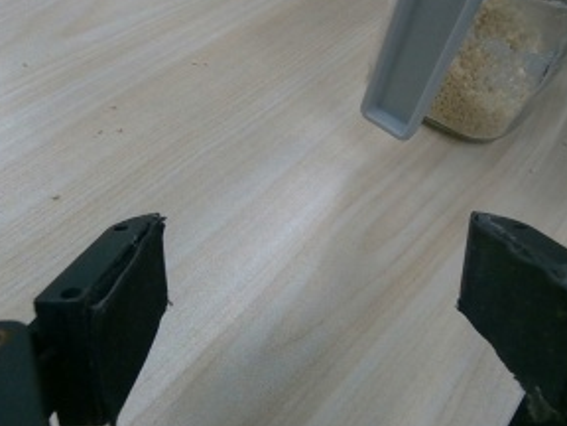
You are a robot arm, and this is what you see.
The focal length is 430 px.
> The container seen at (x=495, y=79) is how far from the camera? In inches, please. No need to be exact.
It's roughly 6 inches from the lens.
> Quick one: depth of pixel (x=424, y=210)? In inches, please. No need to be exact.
Somewhere near 7 inches.
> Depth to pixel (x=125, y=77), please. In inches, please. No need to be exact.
Close to 7 inches.
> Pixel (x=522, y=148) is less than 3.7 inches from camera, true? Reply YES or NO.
NO
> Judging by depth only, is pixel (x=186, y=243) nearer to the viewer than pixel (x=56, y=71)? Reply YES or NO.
YES
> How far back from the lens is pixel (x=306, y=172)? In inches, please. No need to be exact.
Somewhere near 7 inches.
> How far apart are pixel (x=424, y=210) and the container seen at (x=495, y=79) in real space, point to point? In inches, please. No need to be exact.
2 inches
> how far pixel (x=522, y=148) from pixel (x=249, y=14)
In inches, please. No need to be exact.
I'd say 6 inches.
